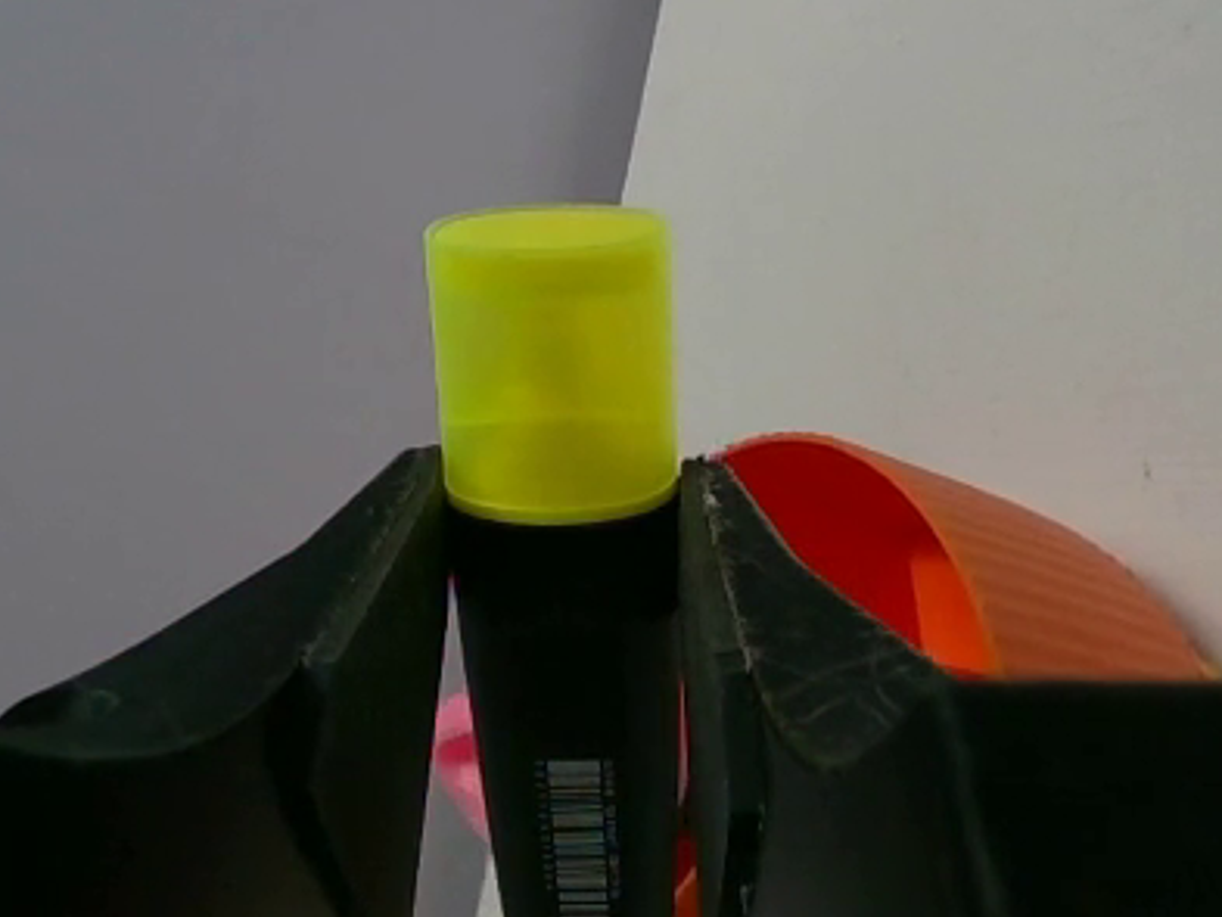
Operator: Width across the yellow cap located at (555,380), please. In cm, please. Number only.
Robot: 2.5
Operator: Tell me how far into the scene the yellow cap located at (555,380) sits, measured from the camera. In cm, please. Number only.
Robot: 12.8
